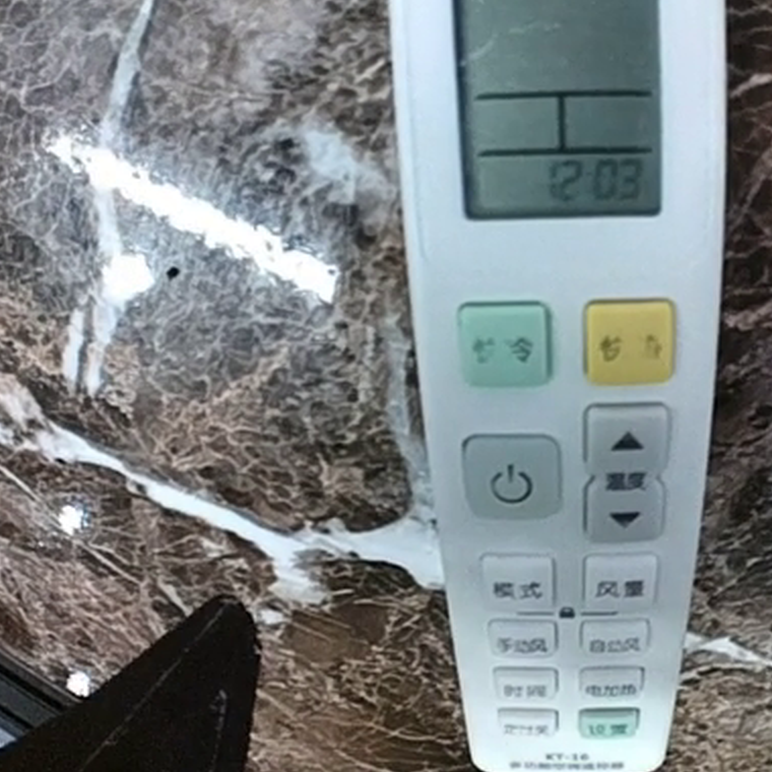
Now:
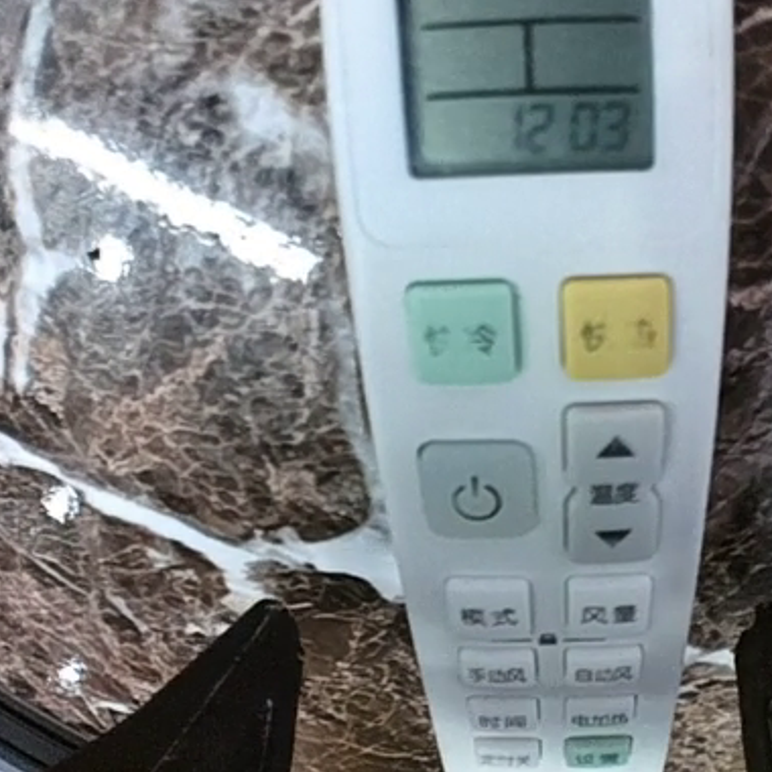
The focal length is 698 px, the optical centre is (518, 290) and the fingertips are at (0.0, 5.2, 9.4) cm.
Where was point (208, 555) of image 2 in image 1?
[259, 545]
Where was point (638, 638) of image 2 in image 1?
[645, 613]
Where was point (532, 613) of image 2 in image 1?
[554, 587]
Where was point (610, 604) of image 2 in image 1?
[621, 579]
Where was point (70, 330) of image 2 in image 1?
[144, 339]
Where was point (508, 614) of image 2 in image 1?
[534, 588]
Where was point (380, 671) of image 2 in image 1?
[411, 655]
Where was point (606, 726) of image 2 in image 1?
[616, 696]
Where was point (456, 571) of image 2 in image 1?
[491, 549]
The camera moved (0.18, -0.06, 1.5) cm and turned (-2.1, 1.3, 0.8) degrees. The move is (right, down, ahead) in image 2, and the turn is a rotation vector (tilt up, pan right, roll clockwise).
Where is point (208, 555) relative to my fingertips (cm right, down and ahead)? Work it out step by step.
Match in image 1: (259, 545)
Lens distortion: too large to triangulate
Depth ≈ 10.2 cm
Right of the camera ≈ -5.1 cm
Down from the camera ≈ 4.4 cm
From the fingertips = (right, down, depth) − fingertips = (-5.1, 4.4, 10.2) − (0.0, 5.2, 9.4) = (-5.1, -0.8, 0.8) cm
Between the fingers? no
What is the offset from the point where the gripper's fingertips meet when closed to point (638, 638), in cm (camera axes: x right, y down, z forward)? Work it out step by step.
Match in image 1: (645, 613)
Lens distortion: significant, but it mostly cancels in the depth
With the camera's turn undone = (645, 613) rotated by (2.1, -1.3, -0.8) degrees = (631, 580)
Disparity in y = 580 − 638 = -58 px
Pixels from centre = 580 − 290 = 290 px
Depth = (focal length × move down − pixels from centre × move ahead) ÷ disparity = (698 × (-0.06) − 290 × 1.5) ÷ (-58) = (-41.88 − 435) ÷ (-58) = -476.88 ÷ (-58) = 8.2 cm
Right of the camera ≈ 1.6 cm
Down from the camera ≈ 4.5 cm
From the fingertips = (right, down, depth) − fingertips = (1.6, 4.5, 8.2) − (0.0, 5.2, 9.4) = (1.6, -0.7, -1.2) cm
Between the fingers? maybe
